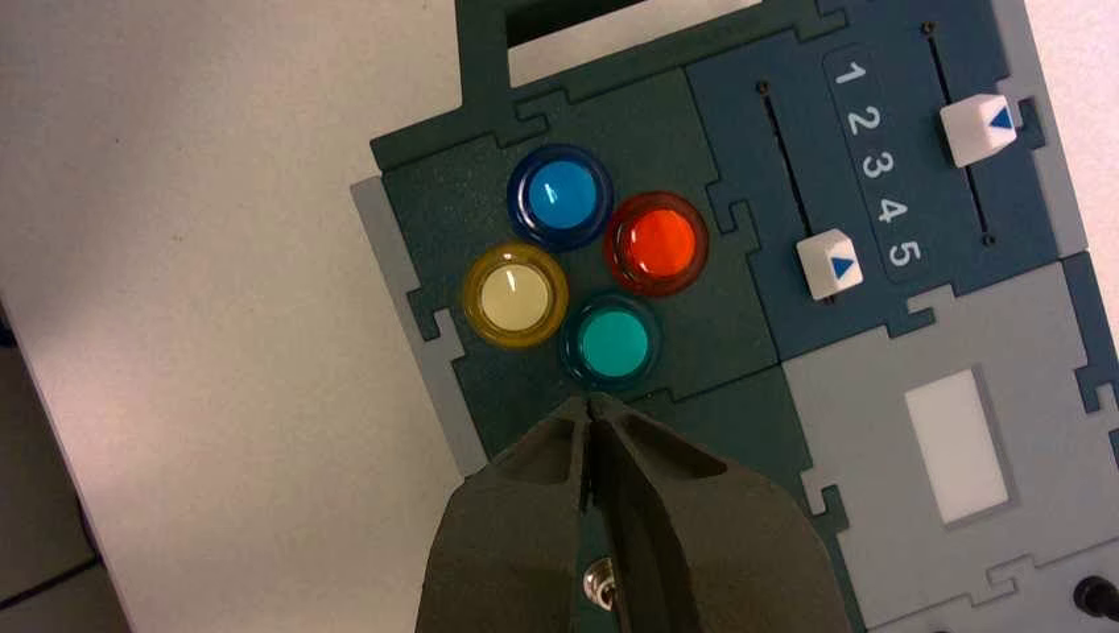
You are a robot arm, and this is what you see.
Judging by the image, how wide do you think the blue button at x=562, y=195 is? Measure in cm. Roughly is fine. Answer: Approximately 3 cm.
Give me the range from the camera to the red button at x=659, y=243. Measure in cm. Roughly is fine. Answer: Approximately 17 cm.
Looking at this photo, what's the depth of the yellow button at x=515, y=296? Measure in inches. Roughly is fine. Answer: Approximately 7 in.
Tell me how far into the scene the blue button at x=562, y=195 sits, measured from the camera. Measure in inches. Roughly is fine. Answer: Approximately 7 in.
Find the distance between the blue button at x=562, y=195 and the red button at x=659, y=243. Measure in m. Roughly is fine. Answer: Approximately 0.03 m.
